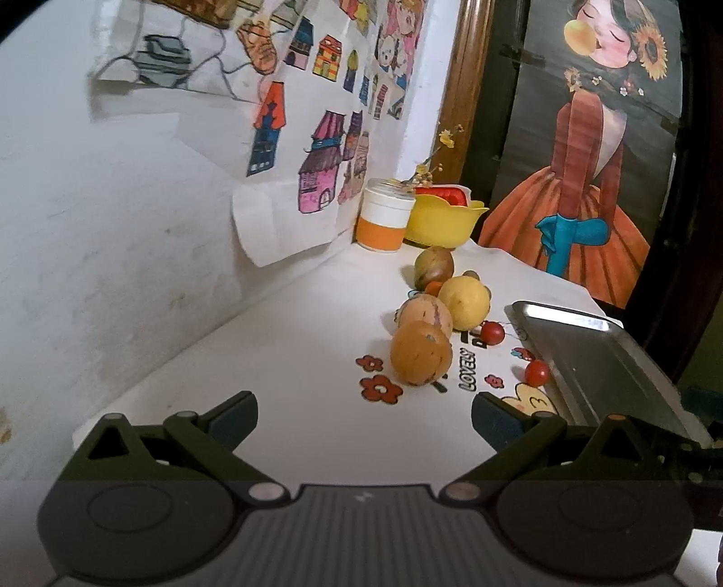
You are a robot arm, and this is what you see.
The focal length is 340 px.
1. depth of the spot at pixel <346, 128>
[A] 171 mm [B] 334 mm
[B] 334 mm
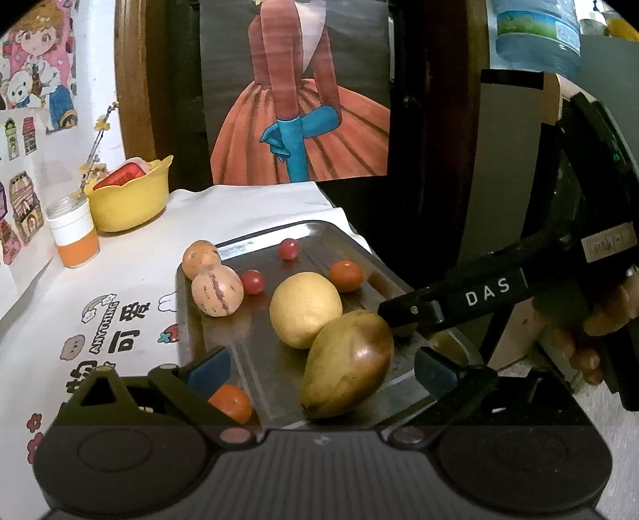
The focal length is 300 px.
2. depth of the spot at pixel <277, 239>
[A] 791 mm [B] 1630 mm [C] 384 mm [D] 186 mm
[C] 384 mm
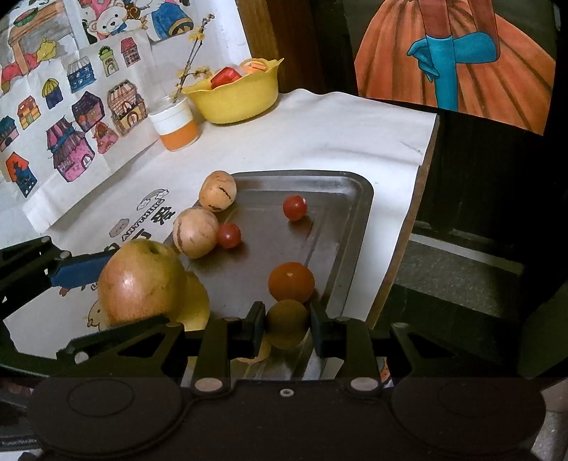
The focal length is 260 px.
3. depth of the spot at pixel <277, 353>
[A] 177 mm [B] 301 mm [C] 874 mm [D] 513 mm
[A] 177 mm
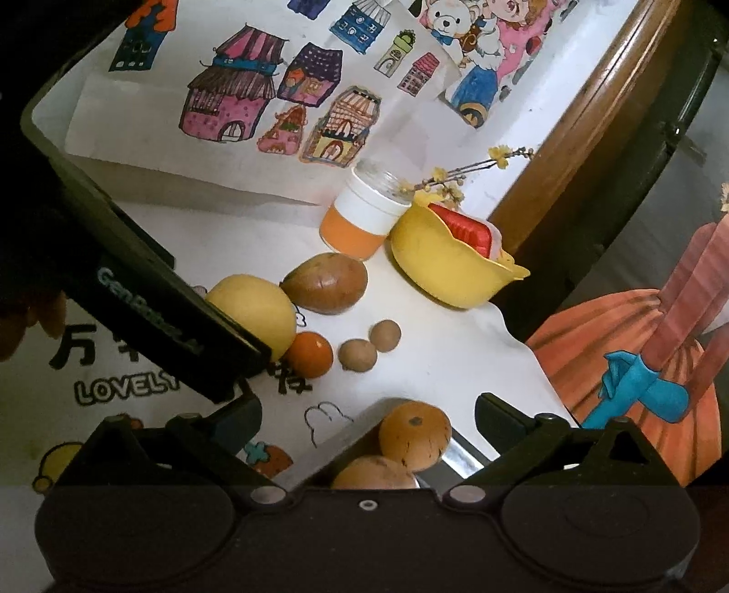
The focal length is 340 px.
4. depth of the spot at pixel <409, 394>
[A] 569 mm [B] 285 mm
[B] 285 mm
